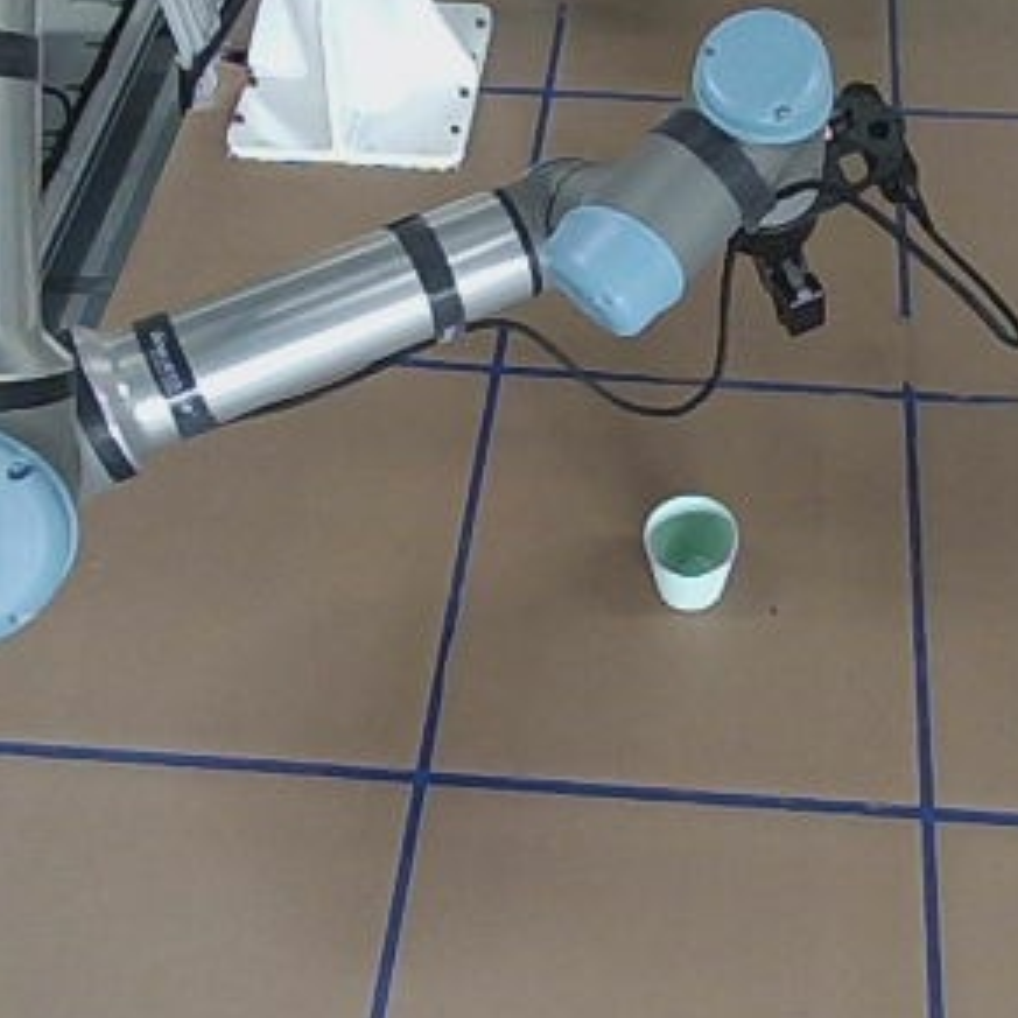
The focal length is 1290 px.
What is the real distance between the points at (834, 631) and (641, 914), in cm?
28.1
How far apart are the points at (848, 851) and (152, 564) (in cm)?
63.9
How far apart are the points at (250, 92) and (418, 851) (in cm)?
88.7
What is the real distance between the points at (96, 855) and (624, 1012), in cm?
42.0
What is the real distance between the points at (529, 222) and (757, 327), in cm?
49.9
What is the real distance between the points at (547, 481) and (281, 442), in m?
0.253
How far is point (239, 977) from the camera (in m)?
0.937
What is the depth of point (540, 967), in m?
0.940
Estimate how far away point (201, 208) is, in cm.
137.0
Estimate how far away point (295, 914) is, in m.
0.962
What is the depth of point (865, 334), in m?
1.279
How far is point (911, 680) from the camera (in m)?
1.069
